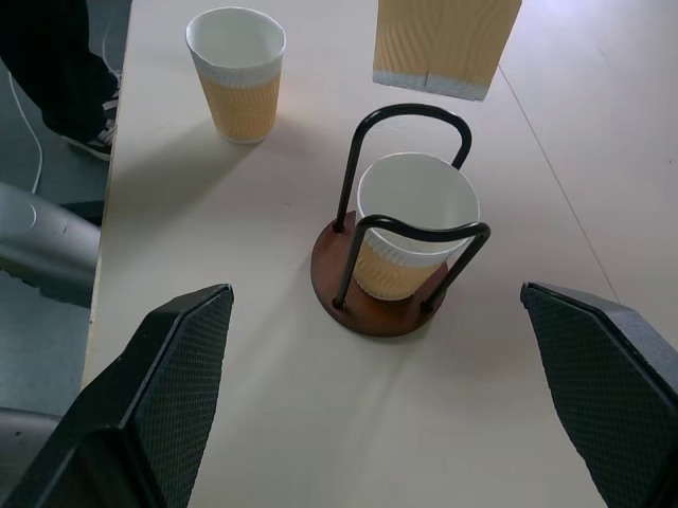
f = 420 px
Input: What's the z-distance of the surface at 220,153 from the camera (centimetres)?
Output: 36.2
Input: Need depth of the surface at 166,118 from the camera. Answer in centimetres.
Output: 37.5
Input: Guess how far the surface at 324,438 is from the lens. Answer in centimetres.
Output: 26.1
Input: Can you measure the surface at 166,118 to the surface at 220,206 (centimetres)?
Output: 11.1
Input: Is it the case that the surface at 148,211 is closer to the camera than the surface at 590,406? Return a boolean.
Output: false
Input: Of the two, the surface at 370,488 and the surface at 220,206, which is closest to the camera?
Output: surface at 370,488
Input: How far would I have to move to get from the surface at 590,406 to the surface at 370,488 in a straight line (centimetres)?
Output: 20.9
